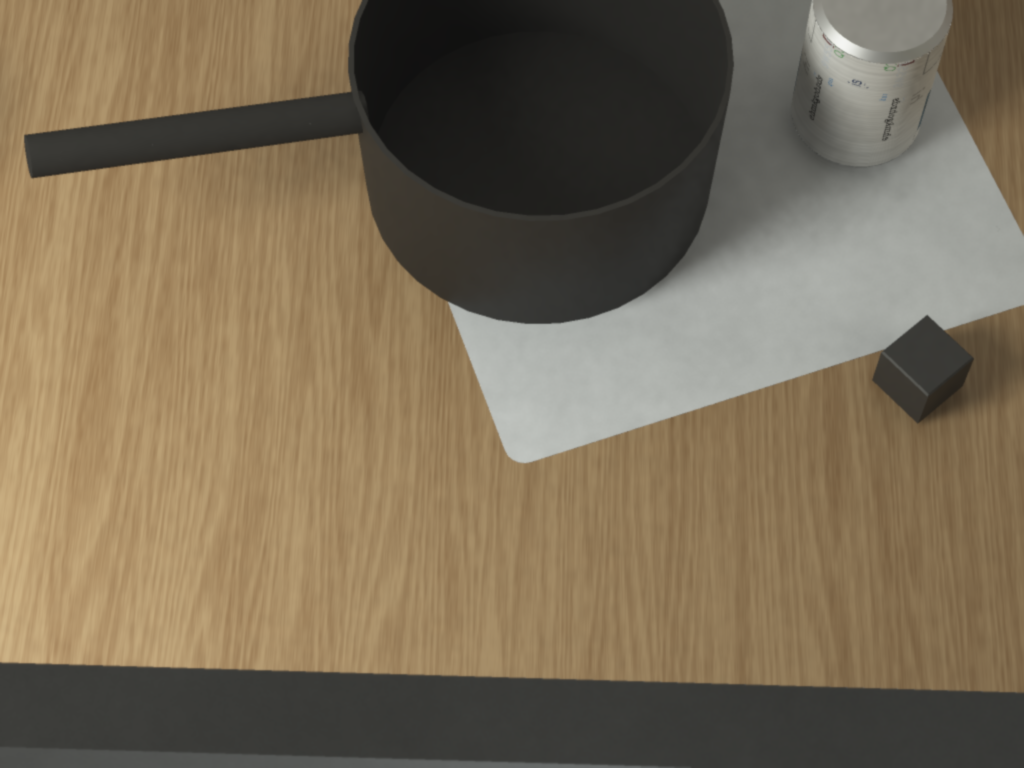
What's the depth of the can at pixel 867,76 in this frame? Tell me briefly.
The can at pixel 867,76 sits about 117 centimeters away.
What's the camera's distance to the block at pixel 922,369? Tell me briefly.
Maybe 116 centimeters.
Camera-to-pot at pixel 497,143 range? Tell me briefly.
It's roughly 126 centimeters from the lens.
How far is the point at 1005,296 from me, looking through this camera? Tell me briefly.
Looks like 122 centimeters.
So how far away from us is the point at 605,275 in this picture? Tell me briefly.
The point at 605,275 sits about 117 centimeters away.
